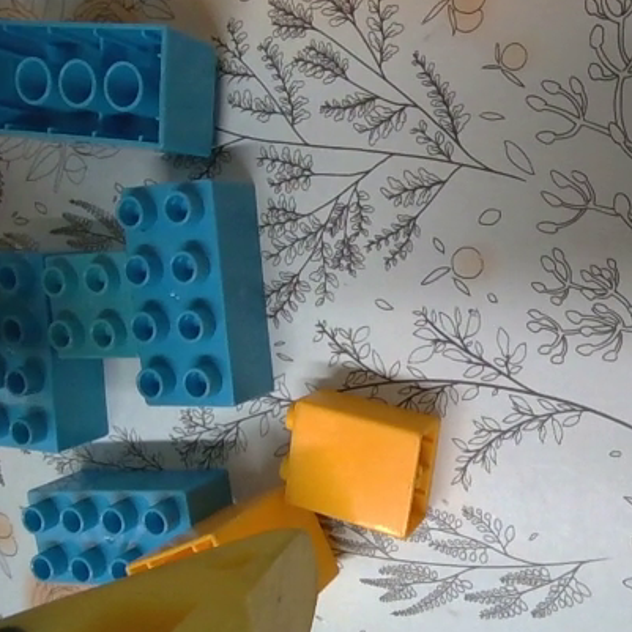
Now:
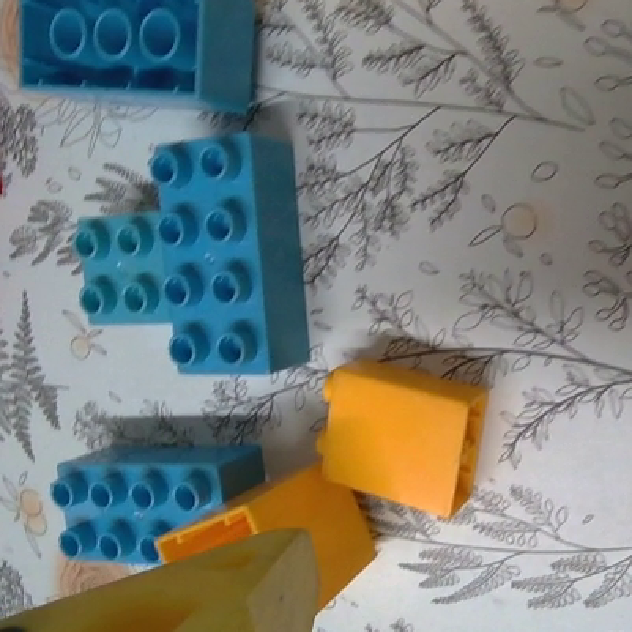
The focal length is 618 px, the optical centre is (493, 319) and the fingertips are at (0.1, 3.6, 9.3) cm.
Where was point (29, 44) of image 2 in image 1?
out of view
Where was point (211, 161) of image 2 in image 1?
[175, 207]
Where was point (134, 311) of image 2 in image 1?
[103, 346]
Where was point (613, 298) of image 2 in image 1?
[554, 335]
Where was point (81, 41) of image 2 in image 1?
[46, 88]
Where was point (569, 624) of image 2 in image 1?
out of view
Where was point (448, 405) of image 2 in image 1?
[403, 432]
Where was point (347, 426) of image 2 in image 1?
[309, 452]
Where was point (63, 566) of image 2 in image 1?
[35, 587]
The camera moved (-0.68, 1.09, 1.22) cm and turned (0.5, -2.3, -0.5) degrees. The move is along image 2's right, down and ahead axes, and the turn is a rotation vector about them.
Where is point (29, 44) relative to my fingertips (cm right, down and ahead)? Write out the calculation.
Match in image 1: out of view, so can't triangulate
Estimated depth ~ 17.1 cm
Right of the camera ~ -13.0 cm
Down from the camera ~ -7.7 cm
Offset = (right, down, depth) - fingertips = (-13.0, -7.7, 17.1) - (0.1, 3.6, 9.3) = (-13.1, -11.3, 7.8) cm
Between the fingers? no
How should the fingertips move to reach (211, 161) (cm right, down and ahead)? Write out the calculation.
Match in image 1: (175, 207)
Lens distortion: small
With the camera's turn undone = (175, 207) rotated by (-0.5, 2.3, 0.5) degrees = (207, 212)
Parallax in y = 212 - 161 = 51 px
Pixels from centre = 212 - 319 = -107 px
Depth = (focal length * move down - pixels from centre * move ahead) / parallax = (618 * 1.09 - (-107) * 1.22) / 51 = (673.62 - (-130.54)) / 51 = 804.16 / 51 = 15.8 cm
Right of the camera = (x - centre x) * depth / focal length = (211 - 493) * 15.8 / 618 = -7.2 cm
Down from the camera = (y - centre y) * depth / focal length = (161 - 319) * 15.8 / 618 = -4.0 cm
Offset = (right, down, depth) - fingertips = (-7.2, -4.0, 15.8) - (0.1, 3.6, 9.3) = (-7.3, -7.6, 6.5) cm
Between the fingers? no
